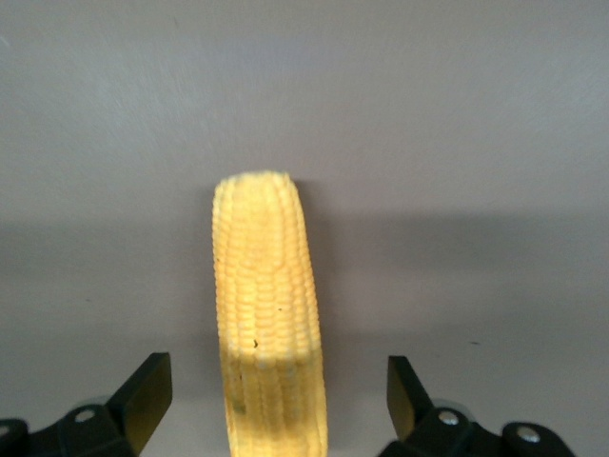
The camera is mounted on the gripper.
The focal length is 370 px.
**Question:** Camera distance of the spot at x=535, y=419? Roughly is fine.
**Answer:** 21 cm

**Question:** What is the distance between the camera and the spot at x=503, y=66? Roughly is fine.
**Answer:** 18 cm

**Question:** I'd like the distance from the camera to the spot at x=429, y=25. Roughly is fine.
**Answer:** 18 cm

